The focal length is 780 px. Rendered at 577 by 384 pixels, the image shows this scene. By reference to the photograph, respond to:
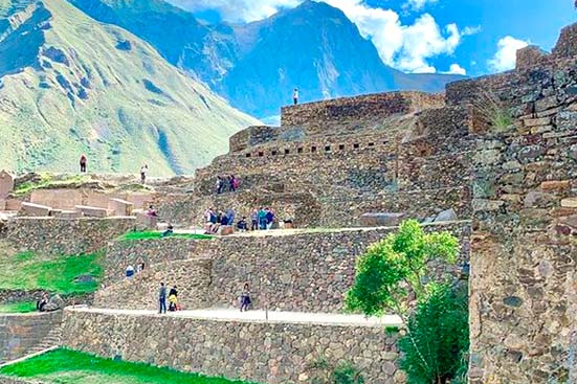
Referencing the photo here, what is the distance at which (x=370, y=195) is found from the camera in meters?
24.3

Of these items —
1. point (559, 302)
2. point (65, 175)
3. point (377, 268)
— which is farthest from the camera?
point (65, 175)

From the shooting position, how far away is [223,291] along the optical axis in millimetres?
23116

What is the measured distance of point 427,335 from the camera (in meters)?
13.1

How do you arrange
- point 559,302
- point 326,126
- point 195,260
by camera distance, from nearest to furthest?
point 559,302 → point 195,260 → point 326,126

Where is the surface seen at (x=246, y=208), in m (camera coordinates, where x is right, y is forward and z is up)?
(-1.46, 27.27, -0.59)

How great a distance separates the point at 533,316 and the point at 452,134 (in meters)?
18.2

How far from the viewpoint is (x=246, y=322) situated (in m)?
17.7

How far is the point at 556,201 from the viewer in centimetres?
733

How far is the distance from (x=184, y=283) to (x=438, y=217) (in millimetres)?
7951

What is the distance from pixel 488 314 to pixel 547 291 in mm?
634

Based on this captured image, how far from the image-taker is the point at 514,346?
749 cm

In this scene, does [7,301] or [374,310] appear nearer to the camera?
[374,310]

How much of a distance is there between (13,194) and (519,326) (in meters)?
36.3

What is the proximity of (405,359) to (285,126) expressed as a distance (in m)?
22.4

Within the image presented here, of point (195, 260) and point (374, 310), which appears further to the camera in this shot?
point (195, 260)

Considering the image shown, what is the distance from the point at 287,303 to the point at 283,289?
0.50m

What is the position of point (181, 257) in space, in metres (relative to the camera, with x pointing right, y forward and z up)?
(-3.47, 25.33, -2.14)

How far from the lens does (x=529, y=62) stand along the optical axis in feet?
92.9

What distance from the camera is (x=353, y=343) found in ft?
51.3

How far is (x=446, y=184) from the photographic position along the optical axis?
22.9 metres

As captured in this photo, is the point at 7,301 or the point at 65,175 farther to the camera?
the point at 65,175

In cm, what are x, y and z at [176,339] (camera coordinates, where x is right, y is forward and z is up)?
(-280, 1943, -369)
